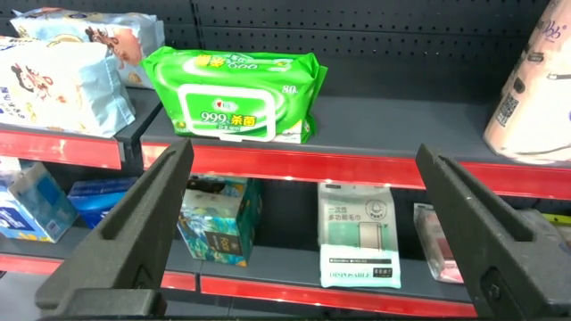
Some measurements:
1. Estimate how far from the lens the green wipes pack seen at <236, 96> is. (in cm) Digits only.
33.2
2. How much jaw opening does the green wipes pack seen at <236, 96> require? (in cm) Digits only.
10.4
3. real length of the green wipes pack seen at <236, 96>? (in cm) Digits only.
18.4
